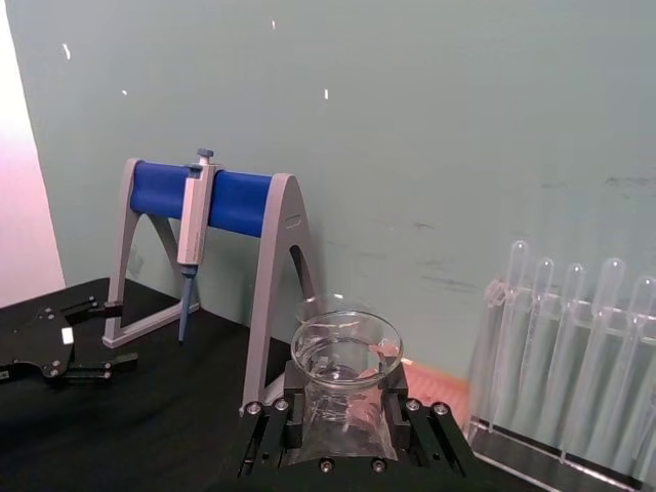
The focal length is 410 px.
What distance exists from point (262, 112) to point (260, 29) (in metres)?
0.101

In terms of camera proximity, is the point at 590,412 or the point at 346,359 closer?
the point at 346,359

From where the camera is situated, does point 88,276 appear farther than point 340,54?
Yes

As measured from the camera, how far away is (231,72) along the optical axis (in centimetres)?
55.3

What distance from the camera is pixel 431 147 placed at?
423 mm

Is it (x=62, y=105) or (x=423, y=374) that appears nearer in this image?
(x=423, y=374)

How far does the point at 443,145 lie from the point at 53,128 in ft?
2.837

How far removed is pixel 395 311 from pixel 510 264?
6.02 inches

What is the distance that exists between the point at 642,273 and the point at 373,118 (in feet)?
0.968

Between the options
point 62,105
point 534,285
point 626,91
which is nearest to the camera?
point 626,91

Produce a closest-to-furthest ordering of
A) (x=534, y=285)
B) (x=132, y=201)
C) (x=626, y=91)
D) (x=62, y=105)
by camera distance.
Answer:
(x=626, y=91) < (x=534, y=285) < (x=132, y=201) < (x=62, y=105)

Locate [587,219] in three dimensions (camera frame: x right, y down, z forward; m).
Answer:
(0.234, -0.024, 0.358)

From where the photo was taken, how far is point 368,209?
48.6 centimetres

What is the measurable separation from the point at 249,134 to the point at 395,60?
23.2 centimetres

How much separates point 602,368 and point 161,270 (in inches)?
27.99

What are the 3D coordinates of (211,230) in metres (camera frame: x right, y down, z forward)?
(-0.187, -0.026, 0.665)

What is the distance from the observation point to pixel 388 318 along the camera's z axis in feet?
1.671

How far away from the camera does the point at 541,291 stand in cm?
39.4

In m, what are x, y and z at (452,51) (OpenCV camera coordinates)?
(0.123, -0.188, 0.387)

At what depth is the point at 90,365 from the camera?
0.373 meters

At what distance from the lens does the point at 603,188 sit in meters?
0.345

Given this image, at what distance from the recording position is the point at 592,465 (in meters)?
0.404

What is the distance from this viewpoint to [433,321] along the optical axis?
475mm
